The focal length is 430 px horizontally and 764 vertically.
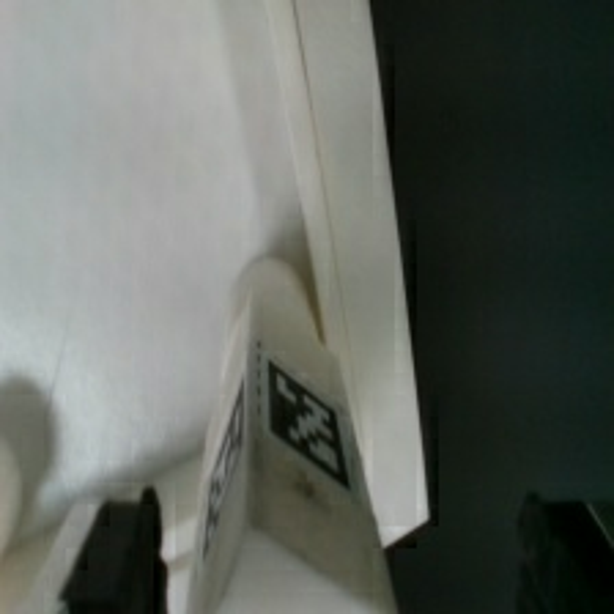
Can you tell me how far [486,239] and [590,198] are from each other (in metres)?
0.04

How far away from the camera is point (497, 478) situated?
0.19m

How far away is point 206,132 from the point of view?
0.490 feet

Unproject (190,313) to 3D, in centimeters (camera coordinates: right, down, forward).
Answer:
(-4.5, 0.2, 16.0)

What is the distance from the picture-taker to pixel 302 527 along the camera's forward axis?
0.08 m

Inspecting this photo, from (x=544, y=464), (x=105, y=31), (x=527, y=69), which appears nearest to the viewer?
(x=105, y=31)

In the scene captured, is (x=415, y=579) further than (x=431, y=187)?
Yes

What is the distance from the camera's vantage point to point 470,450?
7.46 inches

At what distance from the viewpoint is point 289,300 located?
0.15 m

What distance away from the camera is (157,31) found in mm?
142

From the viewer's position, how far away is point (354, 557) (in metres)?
0.08

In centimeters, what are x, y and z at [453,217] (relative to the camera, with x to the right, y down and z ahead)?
(5.5, -1.8, 16.9)

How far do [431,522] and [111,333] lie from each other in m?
0.14

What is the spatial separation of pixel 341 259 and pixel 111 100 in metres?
0.08

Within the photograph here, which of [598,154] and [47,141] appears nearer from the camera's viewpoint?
[47,141]

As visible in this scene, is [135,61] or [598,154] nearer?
[135,61]

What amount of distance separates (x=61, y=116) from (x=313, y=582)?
123mm

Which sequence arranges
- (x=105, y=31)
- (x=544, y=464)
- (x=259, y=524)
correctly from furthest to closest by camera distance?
(x=544, y=464), (x=105, y=31), (x=259, y=524)

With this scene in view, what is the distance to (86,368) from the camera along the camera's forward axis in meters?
0.16

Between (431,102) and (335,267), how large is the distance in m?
0.06

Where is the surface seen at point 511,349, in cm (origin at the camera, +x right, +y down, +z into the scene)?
(8.4, 1.1, 18.3)

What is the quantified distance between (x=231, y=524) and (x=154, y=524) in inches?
0.64

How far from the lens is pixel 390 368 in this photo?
14.7 cm
